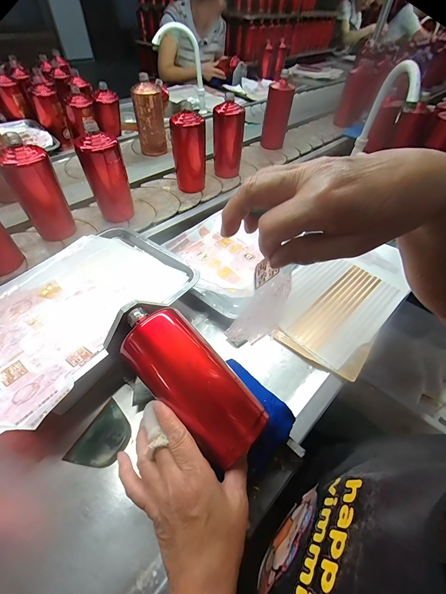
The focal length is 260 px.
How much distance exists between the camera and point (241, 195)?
0.184 m

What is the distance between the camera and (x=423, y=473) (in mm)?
164

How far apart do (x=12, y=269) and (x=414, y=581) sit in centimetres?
66.5

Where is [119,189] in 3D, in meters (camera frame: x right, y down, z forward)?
(-0.230, -0.239, 0.584)

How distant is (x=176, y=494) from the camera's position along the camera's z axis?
225 mm

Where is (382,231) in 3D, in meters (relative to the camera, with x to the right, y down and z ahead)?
(0.100, -0.041, 0.167)

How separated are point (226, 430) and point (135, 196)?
64.6 centimetres

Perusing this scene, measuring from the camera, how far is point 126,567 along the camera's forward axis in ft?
0.873

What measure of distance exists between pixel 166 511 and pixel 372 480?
0.168m

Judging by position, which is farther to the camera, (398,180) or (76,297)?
(76,297)

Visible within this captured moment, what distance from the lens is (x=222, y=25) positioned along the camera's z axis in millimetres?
1784

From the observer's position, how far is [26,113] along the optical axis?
91.0 centimetres

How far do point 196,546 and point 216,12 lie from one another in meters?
2.523

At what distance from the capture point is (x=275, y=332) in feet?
1.470

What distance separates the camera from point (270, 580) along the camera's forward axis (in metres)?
0.247

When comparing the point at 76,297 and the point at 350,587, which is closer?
the point at 350,587

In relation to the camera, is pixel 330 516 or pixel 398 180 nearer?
pixel 398 180

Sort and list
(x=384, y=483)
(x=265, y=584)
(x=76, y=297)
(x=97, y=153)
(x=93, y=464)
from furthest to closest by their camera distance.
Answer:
(x=97, y=153)
(x=76, y=297)
(x=93, y=464)
(x=265, y=584)
(x=384, y=483)

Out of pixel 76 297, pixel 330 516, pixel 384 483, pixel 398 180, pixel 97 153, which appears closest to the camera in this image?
pixel 398 180

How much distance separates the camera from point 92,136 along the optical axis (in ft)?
1.692

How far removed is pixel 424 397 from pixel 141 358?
3.364ft

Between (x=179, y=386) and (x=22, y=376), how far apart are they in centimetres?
23.2

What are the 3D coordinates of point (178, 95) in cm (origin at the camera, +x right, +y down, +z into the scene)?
(-27.7, -126.9, 165.8)
